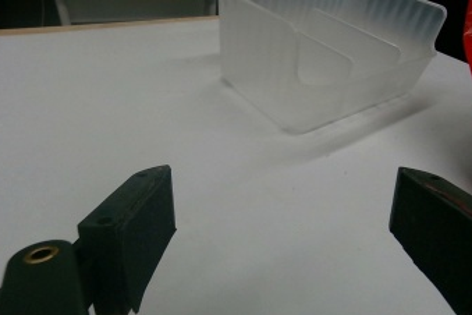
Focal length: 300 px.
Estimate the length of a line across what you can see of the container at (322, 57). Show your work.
Physical span ≈ 22.5 cm
Opposite edges: (222, 66), (425, 66)
Span in pixels = 425 - 222 = 203 px
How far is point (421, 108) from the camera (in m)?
0.352
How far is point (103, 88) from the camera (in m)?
0.289
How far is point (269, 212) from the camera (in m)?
0.207
